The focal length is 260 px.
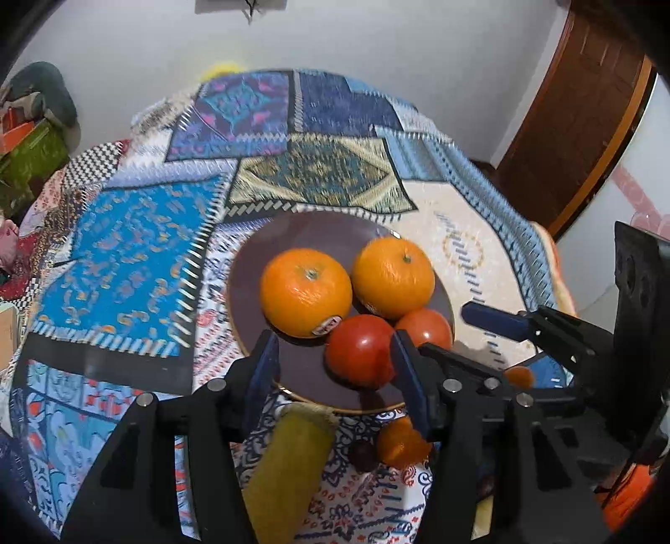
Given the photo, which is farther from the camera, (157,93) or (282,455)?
(157,93)

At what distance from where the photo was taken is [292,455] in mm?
111

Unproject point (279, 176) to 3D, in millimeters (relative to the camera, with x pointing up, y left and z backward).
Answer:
(124, 75, -321)

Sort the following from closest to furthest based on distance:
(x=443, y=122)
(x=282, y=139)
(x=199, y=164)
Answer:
(x=199, y=164)
(x=282, y=139)
(x=443, y=122)

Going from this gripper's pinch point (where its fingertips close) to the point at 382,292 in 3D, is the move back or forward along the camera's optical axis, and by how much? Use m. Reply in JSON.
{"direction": "forward", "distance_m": 0.054}

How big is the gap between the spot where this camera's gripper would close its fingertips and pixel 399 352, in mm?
40

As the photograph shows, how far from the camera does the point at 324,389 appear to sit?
15.6 centimetres

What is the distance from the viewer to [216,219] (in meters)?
0.25

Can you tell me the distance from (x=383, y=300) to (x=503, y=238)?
217 mm

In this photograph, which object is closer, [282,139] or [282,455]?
[282,455]

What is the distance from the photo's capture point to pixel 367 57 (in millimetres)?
985

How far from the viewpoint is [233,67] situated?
85.6 cm

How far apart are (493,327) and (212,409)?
17.4 cm

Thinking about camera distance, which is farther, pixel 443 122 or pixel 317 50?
pixel 443 122

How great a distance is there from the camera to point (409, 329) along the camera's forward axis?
0.548ft

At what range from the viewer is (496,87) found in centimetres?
119.9

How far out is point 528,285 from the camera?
25.6 cm

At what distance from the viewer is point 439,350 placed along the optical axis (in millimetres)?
123

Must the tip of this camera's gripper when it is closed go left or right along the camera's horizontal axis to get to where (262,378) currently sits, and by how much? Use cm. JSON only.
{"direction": "left", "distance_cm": 2.8}

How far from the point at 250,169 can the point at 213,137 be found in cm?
10.7

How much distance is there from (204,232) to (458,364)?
0.786ft

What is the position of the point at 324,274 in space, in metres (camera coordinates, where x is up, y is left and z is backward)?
(-0.003, 0.008, -0.166)

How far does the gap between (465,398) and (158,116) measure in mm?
629

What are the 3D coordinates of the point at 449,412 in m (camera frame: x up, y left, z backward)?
(-0.045, -0.036, -0.066)

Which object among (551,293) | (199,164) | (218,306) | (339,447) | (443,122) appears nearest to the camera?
(339,447)

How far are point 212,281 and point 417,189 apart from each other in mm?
303

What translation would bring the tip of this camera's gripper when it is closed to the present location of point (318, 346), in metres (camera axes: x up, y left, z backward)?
(-0.021, 0.013, -0.051)
